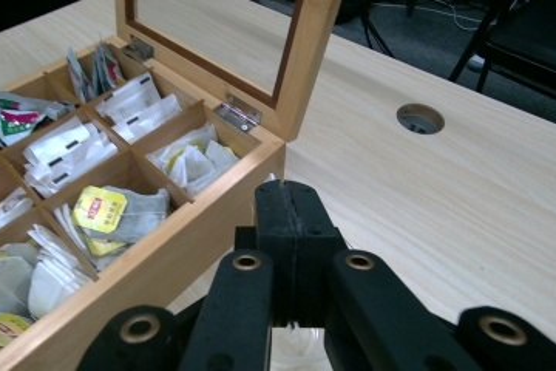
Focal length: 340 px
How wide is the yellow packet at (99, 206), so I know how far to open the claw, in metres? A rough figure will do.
0.03
